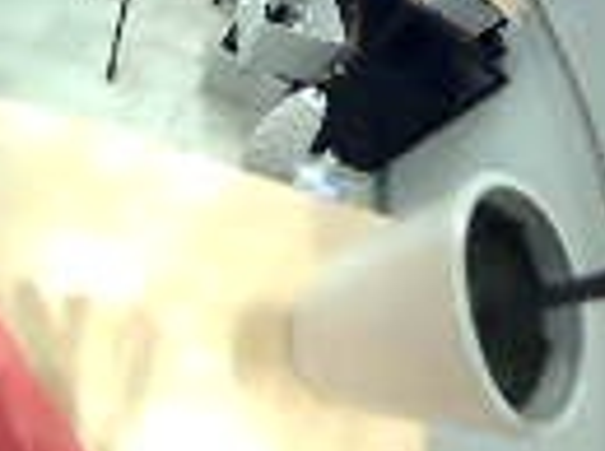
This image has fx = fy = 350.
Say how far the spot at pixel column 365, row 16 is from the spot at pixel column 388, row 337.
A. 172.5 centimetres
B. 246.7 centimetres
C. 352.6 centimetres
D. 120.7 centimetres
D. 120.7 centimetres

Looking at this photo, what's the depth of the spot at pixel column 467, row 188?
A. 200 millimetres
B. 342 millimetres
A. 200 millimetres

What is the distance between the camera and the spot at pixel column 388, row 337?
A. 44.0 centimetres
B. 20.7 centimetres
B. 20.7 centimetres

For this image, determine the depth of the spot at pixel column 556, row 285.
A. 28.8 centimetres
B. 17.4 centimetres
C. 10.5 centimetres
B. 17.4 centimetres

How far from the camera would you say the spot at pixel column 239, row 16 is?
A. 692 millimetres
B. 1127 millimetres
B. 1127 millimetres

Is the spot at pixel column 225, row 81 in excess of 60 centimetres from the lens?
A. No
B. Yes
B. Yes

